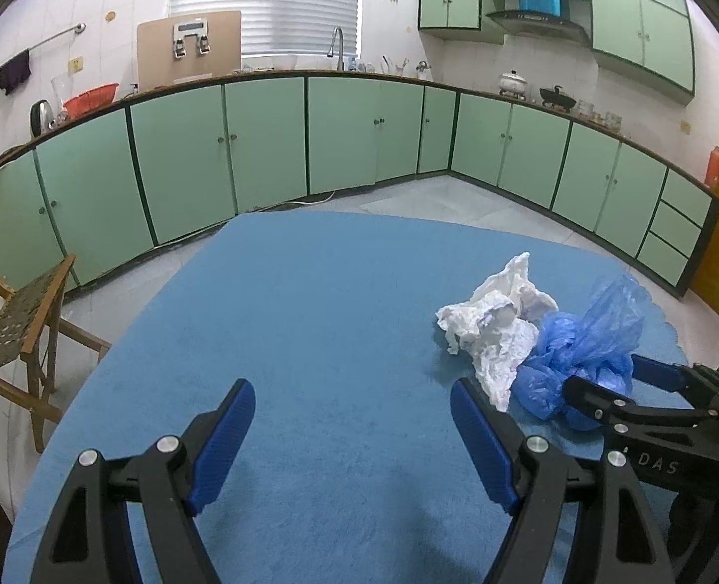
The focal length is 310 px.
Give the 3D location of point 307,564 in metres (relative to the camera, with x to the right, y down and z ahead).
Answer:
(-0.023, 0.121, 0.095)

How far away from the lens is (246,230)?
33.8cm

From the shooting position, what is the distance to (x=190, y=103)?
984 millimetres

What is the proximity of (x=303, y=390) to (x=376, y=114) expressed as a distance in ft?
6.14

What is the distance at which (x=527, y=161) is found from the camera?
5.984 feet

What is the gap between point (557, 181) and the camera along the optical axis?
170.5 cm

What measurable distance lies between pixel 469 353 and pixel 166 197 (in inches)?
55.87

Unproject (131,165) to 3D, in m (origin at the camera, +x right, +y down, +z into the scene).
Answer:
(-0.952, -0.547, 0.944)

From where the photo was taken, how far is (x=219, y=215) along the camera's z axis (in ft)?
4.51

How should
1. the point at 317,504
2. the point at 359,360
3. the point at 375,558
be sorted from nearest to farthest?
the point at 375,558 < the point at 317,504 < the point at 359,360

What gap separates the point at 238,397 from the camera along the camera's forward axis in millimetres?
97

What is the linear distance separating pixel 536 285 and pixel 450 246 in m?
0.10

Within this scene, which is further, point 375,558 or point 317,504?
point 317,504

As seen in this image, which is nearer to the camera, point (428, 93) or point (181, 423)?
point (181, 423)

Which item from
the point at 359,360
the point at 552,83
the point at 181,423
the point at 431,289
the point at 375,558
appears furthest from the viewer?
the point at 552,83

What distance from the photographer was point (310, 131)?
145.4 cm

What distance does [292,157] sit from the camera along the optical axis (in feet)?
4.83

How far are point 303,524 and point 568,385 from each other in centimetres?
15.7

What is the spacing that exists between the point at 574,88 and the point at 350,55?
5.926 ft

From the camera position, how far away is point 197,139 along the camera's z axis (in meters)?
1.10

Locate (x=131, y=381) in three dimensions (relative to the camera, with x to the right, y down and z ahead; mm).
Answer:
(-161, 61, 165)

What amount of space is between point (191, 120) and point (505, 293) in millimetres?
1397

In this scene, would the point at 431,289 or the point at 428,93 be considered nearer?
the point at 431,289
